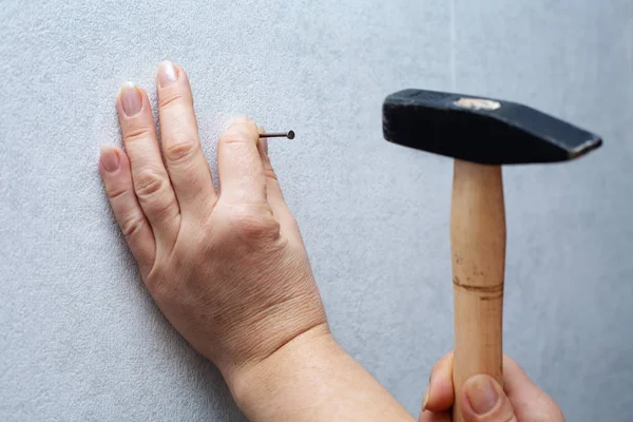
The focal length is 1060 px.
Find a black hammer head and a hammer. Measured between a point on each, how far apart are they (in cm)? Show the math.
Black hammer head: at (480, 130), depth ≈ 50.4 cm
Hammer: at (478, 200), depth ≈ 52.4 cm
Offset in the image plane ≈ 3.3 cm
Depth offset = 52.4 − 50.4 = 2.0 cm
Total distance = √(offset in the image plane² + depth offset²) = √(3.3² + 2.0²) = 3.9 cm
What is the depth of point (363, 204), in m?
0.73
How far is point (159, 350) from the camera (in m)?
0.63
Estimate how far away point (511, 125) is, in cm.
49.3
